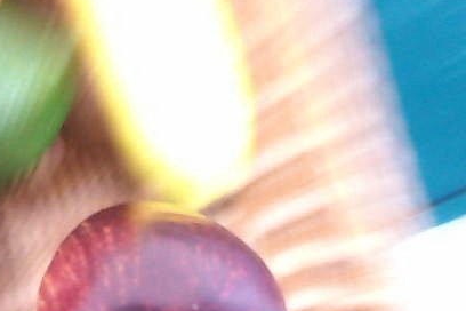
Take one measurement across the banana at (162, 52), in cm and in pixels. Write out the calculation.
True size ≈ 5.8 cm
Endpoints: (91, 84), (234, 21)
Size in the image = √((234 - 91)² + (84 - 21)²) = 156 px
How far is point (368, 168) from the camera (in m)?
0.194
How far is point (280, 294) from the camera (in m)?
0.115
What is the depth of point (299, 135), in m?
0.192
